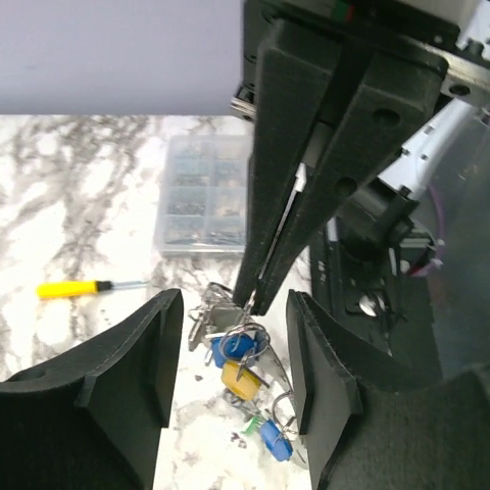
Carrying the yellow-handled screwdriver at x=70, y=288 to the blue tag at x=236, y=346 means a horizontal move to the right in the frame.
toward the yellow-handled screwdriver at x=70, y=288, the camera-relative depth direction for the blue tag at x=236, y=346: farther
